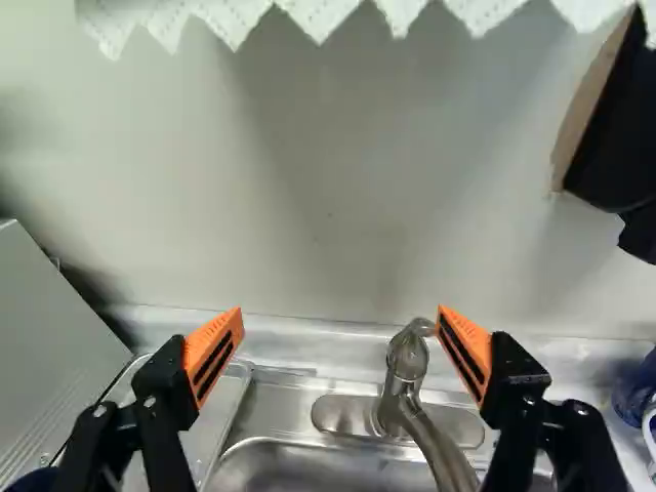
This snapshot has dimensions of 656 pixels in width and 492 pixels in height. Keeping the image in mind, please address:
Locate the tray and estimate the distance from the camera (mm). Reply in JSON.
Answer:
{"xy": [235, 396], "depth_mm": 420}

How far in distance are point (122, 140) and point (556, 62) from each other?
442mm

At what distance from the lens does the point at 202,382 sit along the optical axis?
13.0cm

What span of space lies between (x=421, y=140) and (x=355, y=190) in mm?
85

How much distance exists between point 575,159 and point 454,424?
383 mm

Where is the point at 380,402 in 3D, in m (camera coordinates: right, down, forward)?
(0.065, 0.216, 0.361)

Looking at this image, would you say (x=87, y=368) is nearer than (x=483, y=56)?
No

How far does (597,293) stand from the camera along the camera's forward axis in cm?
33.0

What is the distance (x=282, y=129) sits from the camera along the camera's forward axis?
0.26 meters

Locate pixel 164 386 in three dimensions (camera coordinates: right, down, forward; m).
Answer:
(-0.075, 0.057, 0.106)

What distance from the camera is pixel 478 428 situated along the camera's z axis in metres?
0.37

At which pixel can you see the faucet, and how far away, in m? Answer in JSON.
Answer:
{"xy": [408, 360], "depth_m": 0.273}

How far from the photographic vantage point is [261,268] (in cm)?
37.7

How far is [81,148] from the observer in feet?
0.96

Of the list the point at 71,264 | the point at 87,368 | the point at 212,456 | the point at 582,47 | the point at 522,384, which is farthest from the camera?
the point at 71,264

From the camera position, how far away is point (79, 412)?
362 mm

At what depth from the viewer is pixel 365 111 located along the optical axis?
0.773 feet

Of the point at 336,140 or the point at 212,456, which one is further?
the point at 212,456

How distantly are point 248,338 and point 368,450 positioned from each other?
0.26 m
